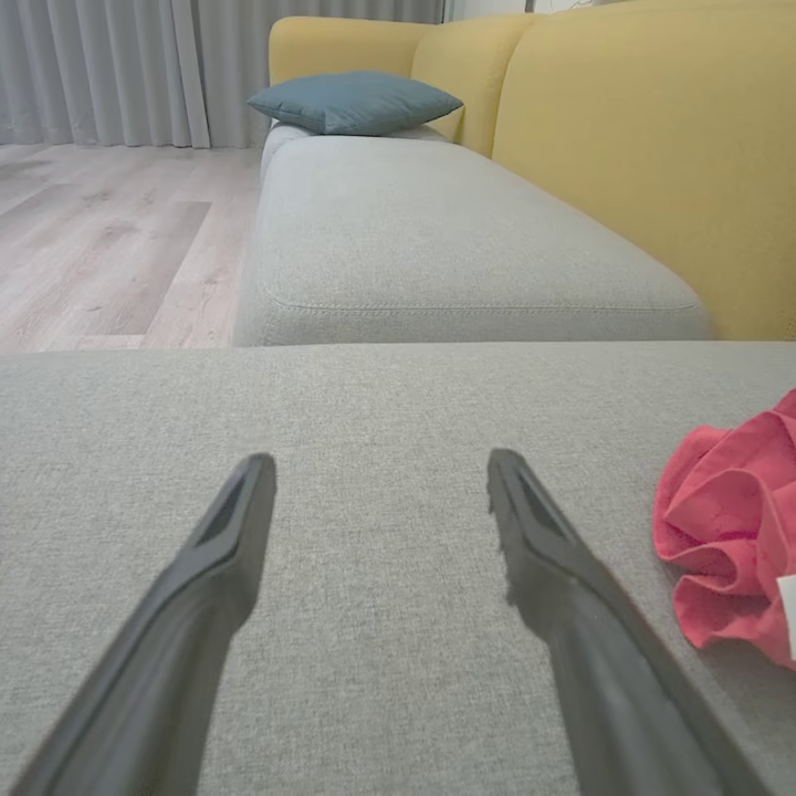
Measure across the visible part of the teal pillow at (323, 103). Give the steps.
Actual size ≈ 66.4 cm
Edges: (248, 103), (462, 103)
Size in pixels = 462 - 248 = 214 px
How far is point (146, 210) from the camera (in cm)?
206.0
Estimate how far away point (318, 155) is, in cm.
112.8
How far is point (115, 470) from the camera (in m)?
0.270
